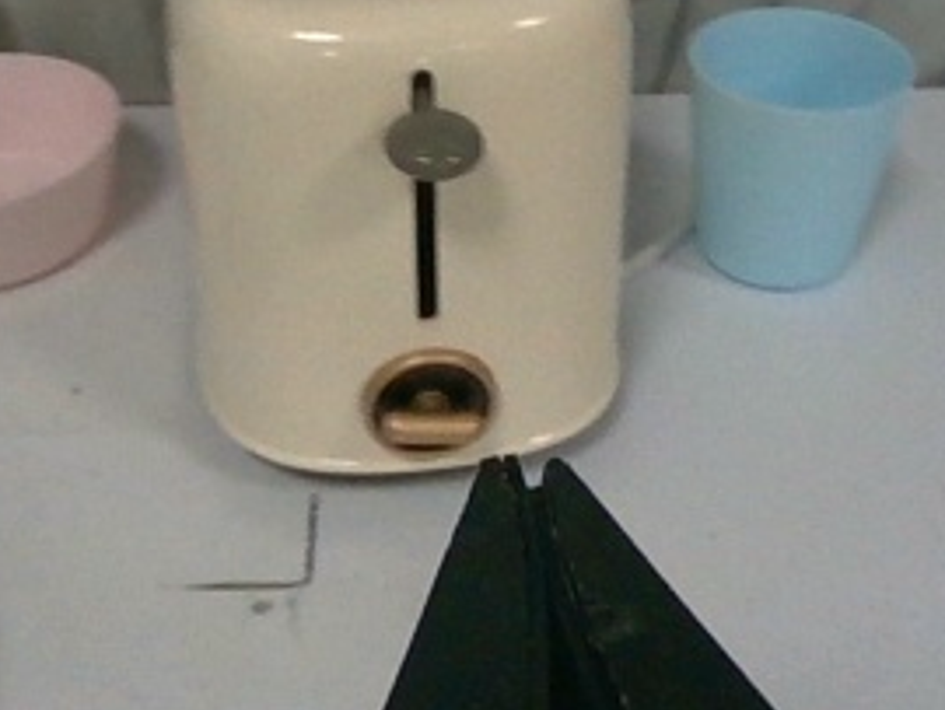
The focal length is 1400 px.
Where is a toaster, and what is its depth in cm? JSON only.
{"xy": [404, 106], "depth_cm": 35.4}
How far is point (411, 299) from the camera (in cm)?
38.5
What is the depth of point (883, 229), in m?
0.547
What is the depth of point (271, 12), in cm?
35.8
